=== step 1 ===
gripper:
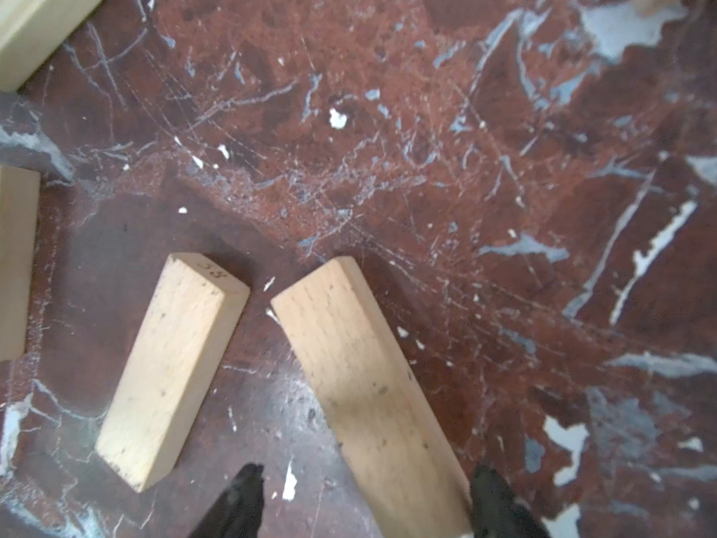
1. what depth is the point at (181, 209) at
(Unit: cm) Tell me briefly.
Depth: 13.5 cm.
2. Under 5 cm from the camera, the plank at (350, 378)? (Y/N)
N
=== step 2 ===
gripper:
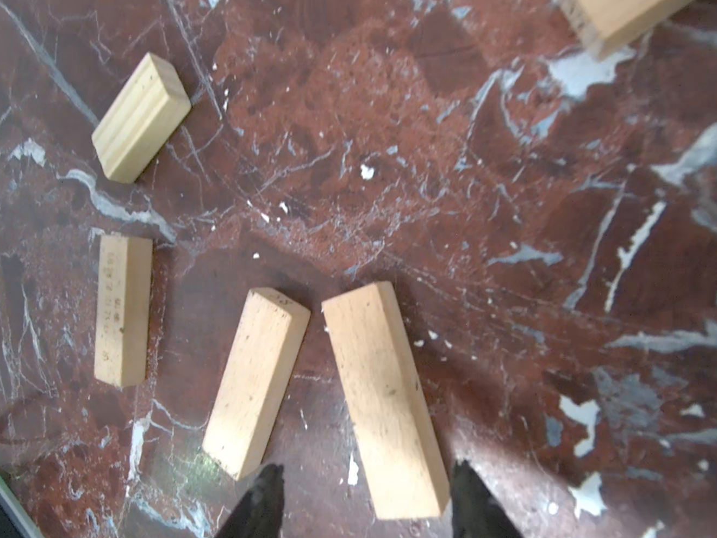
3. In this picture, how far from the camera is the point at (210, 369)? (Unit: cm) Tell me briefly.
The depth is 18.7 cm.
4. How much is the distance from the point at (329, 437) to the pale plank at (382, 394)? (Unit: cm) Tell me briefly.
~4.2 cm
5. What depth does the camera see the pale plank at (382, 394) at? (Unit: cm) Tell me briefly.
Somewhere near 12.8 cm.
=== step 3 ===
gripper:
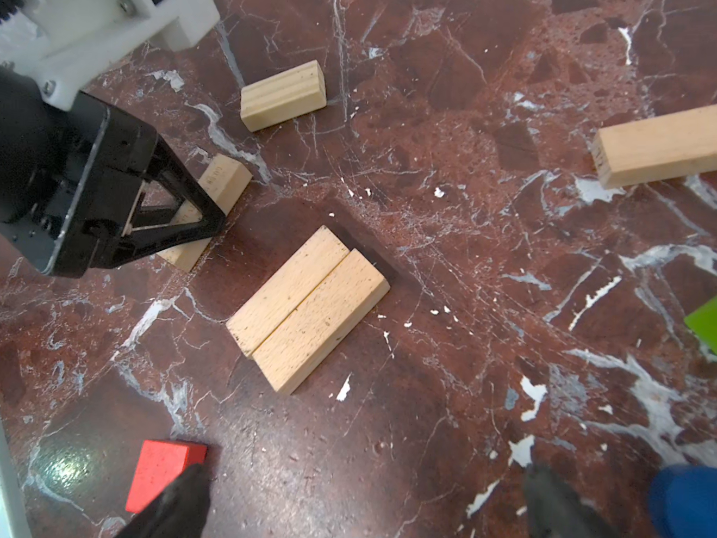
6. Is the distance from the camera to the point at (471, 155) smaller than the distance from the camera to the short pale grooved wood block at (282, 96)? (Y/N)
Y
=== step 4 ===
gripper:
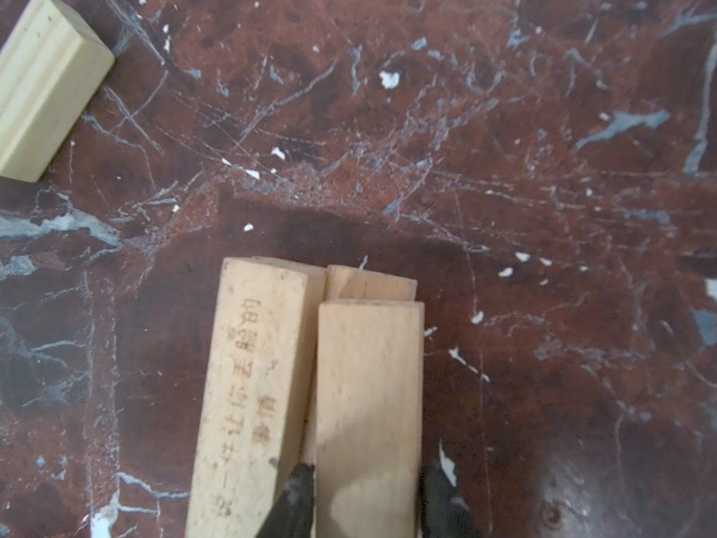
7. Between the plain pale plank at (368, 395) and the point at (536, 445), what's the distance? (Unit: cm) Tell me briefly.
~5.6 cm
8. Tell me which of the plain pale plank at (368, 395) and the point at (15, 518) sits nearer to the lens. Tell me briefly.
The nearer one is the plain pale plank at (368, 395).
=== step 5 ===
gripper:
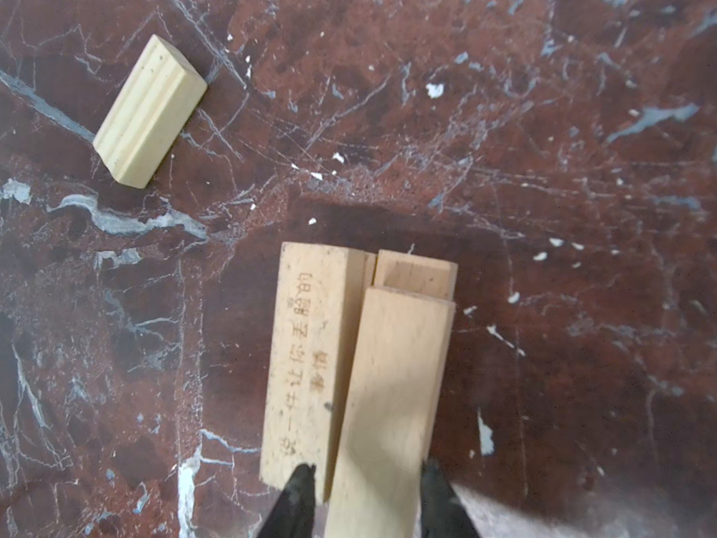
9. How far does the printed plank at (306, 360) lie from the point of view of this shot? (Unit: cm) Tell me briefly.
Maybe 11.7 cm.
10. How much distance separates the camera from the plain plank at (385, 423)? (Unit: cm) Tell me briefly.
About 10.6 cm from the camera.
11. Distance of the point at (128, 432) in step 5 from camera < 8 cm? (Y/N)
N
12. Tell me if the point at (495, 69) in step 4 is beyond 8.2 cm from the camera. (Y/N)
Y
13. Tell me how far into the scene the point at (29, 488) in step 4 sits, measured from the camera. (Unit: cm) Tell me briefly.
About 15.7 cm.
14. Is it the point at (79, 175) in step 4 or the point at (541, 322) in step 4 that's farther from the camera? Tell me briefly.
The point at (79, 175) in step 4, I'd say.
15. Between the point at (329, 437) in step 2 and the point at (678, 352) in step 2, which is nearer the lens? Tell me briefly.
The point at (678, 352) in step 2 is closer.
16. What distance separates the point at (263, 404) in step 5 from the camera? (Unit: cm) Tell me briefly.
Looks like 15.8 cm.
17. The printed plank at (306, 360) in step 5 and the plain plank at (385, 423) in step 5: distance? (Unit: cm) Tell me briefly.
It's about 3.0 cm.
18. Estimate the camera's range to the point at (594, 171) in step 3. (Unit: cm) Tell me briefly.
18.9 cm or so.
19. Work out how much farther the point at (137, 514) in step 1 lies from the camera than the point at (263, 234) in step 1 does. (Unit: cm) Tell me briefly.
The point at (137, 514) in step 1 sits 2.1 cm further back.
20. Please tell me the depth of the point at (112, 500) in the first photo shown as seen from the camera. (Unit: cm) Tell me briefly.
Close to 15.0 cm.
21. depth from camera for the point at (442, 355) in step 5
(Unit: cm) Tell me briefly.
I'd say 10.3 cm.
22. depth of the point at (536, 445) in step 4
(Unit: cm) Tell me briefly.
The depth is 10.4 cm.
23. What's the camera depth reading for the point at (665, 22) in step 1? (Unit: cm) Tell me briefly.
Close to 8.9 cm.
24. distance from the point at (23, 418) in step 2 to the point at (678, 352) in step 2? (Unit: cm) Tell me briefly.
Approximately 39.1 cm.
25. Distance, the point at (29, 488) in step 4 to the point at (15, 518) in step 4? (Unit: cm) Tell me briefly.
Estimated: 1.6 cm.
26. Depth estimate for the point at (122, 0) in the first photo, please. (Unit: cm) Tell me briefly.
That's 14.0 cm.
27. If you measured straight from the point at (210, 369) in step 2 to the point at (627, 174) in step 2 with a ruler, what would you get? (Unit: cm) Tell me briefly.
18.9 cm
